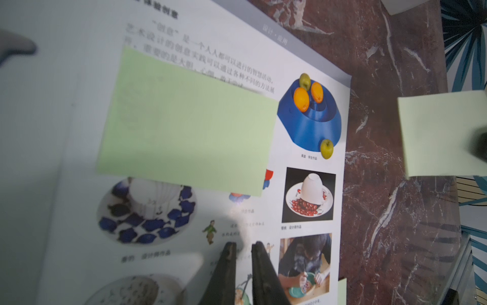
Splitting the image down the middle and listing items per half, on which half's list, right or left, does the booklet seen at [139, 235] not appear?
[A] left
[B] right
[B] right
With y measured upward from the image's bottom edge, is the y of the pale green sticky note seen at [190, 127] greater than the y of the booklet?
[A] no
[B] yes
[B] yes
